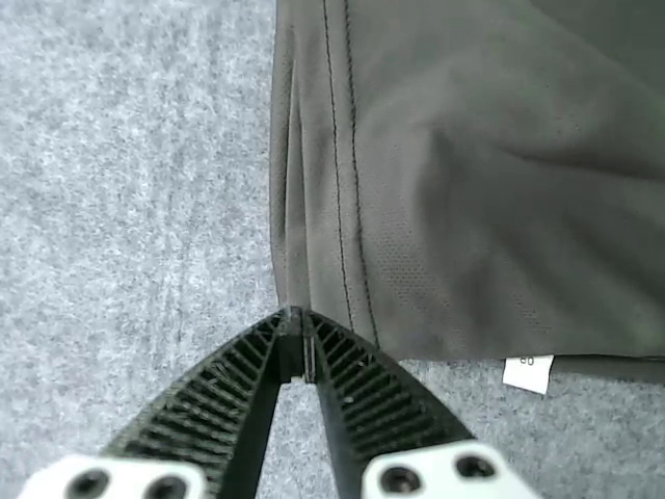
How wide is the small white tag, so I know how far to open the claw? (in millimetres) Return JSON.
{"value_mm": 15}
